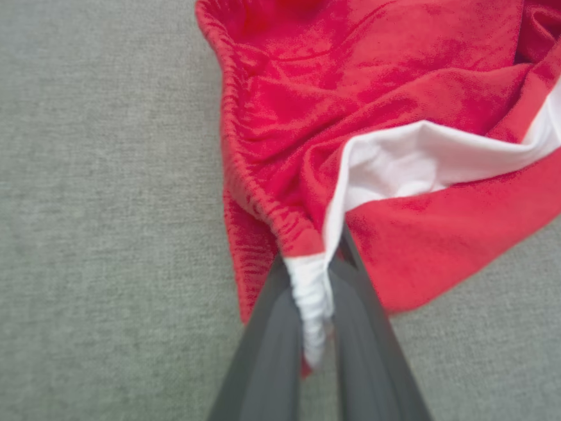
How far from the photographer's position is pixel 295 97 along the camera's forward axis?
0.420ft

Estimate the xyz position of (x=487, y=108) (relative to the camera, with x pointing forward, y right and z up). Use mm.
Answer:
(124, 91, 45)

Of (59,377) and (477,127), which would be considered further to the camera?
(477,127)

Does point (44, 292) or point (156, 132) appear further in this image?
point (156, 132)

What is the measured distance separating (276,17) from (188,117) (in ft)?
0.223

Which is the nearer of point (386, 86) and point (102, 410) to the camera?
point (102, 410)

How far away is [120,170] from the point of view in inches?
5.06

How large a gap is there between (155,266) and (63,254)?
31 mm

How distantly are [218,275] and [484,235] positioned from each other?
10.1cm

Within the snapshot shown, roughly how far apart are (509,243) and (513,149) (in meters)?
0.038

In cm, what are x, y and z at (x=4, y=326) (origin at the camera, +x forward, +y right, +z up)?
(10.6, -8.4, -3.6)

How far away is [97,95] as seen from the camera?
5.72 inches

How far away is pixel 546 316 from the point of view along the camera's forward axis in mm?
105

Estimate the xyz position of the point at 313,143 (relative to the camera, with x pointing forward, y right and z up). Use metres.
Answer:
(0.123, 0.013, 0.026)

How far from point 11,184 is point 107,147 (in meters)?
0.035

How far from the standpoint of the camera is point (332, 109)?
0.406 feet

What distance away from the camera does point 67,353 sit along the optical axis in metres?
0.103

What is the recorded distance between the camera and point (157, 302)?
109 mm

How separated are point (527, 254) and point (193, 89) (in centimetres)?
16.2

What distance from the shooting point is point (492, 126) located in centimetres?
12.5

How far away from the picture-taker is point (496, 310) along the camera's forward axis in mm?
107
